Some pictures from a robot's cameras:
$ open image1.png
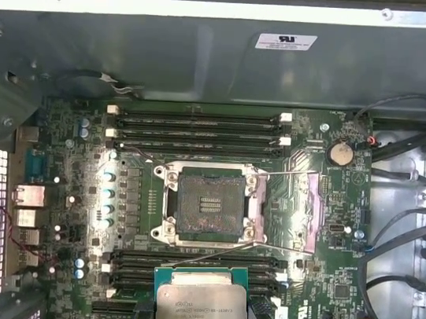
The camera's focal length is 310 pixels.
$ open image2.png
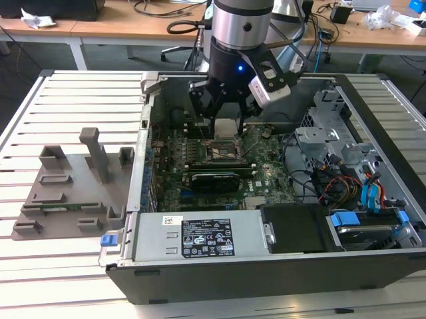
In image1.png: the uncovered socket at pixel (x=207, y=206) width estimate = 87 millimetres
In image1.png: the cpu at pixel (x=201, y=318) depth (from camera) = 144 millimetres
